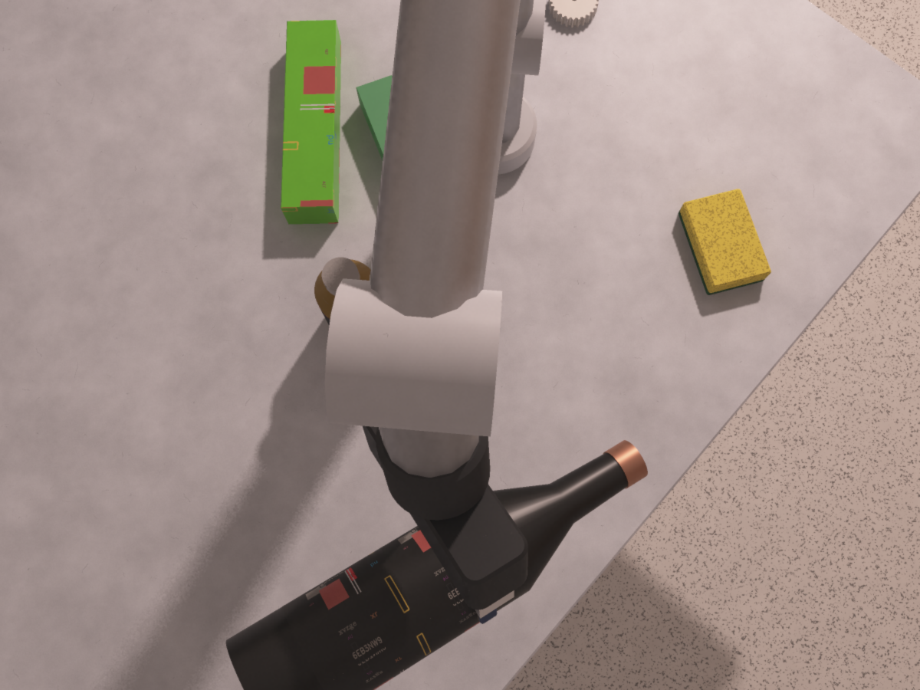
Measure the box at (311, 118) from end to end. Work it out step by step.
True size ~ 20.6 cm
Endpoints: (309, 223), (313, 20)
Size in pixels = sqrt((313 - 309)**2 + (223 - 20)**2) = 203 px
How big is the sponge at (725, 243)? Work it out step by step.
True size ~ 9.2 cm
Endpoints: (708, 196), (740, 286)
Size in pixels = sqrt((740 - 708)**2 + (286 - 196)**2) = 96 px
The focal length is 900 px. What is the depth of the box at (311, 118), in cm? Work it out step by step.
Distance = focal length * true size / size in pixels = 900 * 20.6 / 203 = 91.3 cm
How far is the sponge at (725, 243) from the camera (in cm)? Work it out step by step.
Distance = focal length * true size / size in pixels = 900 * 9.2 / 96 = 86.2 cm
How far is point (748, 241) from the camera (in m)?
0.848
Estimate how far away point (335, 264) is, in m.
0.740
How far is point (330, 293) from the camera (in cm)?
75.1
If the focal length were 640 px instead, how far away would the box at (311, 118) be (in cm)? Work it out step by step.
Distance = focal length * true size / size in pixels = 640 * 20.6 / 203 = 64.9 cm
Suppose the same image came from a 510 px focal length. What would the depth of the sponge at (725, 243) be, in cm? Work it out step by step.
Distance = focal length * true size / size in pixels = 510 * 9.2 / 96 = 48.9 cm
